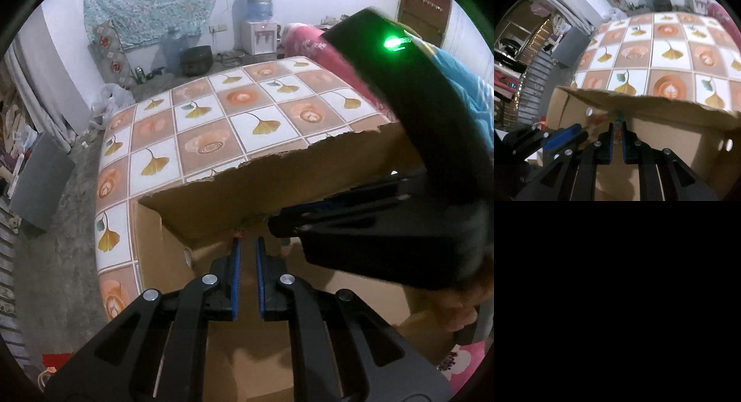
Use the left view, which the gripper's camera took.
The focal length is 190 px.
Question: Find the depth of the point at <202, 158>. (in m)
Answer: 0.276 m, roughly.

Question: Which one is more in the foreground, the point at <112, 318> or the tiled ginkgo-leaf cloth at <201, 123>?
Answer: That would be the point at <112, 318>.

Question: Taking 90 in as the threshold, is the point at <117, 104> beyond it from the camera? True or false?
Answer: False

